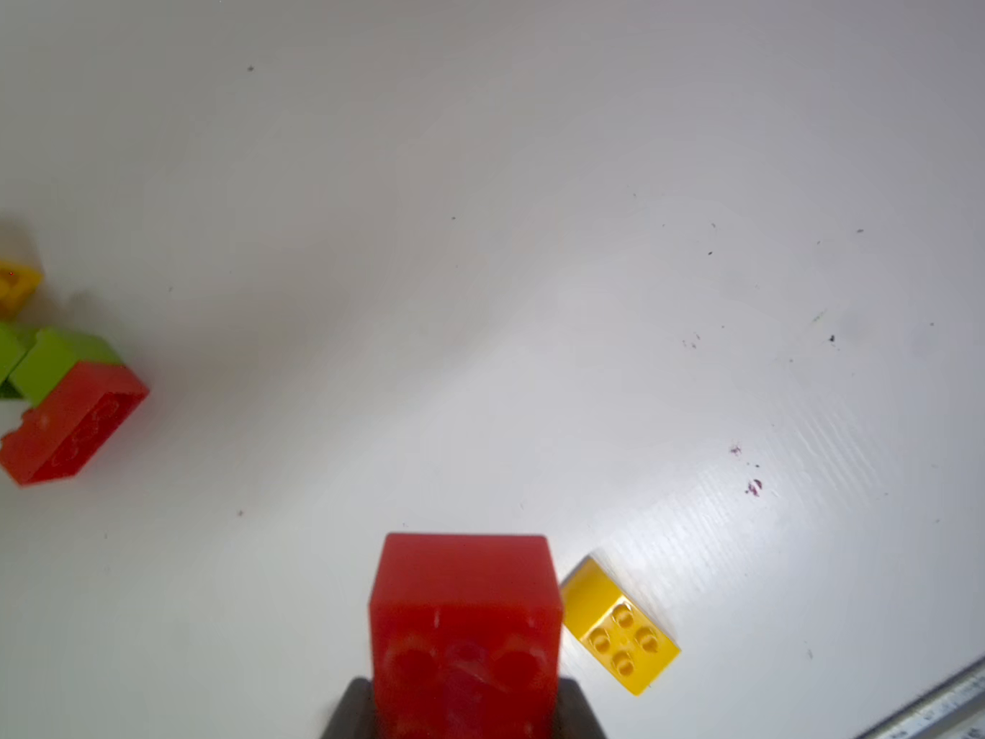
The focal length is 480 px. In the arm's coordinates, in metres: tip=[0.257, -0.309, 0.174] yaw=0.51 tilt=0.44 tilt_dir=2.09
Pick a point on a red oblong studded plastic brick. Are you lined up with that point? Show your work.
Red oblong studded plastic brick: pixel (464, 600)
Going straight down, the gripper lands at: (464, 703)
Error right in the image ≈ 0.001 m
Error up in the image ≈ 0.026 m
Image right, in the arm's axes = (cos(yaw), sin(yaw)) = (cos(0.51), sin(0.51)) = (0.873, 0.488)
Image up, in the arm's axes = (-sin(yaw), cos(yaw)) = (-0.488, 0.873)
Move = error right × image right + error up × image up = 0.001 × (0.873, 0.488) + 0.026 × (-0.488, 0.873) = (-0.012, 0.023) m
Goal = tip + move = (0.257, -0.309) + (-0.012, 0.023) = (0.245, -0.286) m
Distance to move = √((-0.012)² + 0.023²) = 0.026 m
Lined up (within 0.02 m)? 0.026 ≥ 0.02, so no
